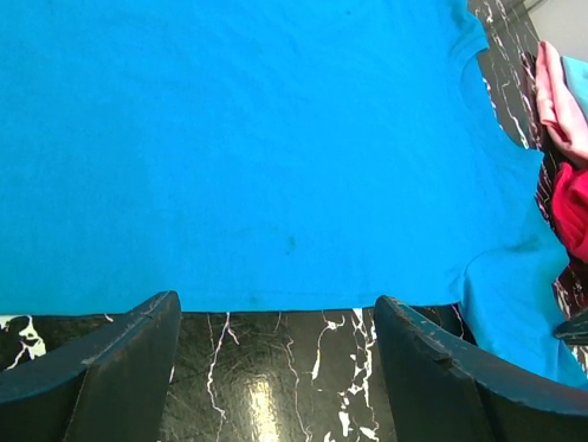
Q1. the depth at point 470,123? Use inches.
A1. 20

Q2. Which is further into the scene, point 334,222 or point 233,315?
A2. point 334,222

Q3. How far are point 128,211 and point 159,139 from each other? Use inches.
A3. 2

Q4. depth of point 247,318
Use inches.
A4. 10

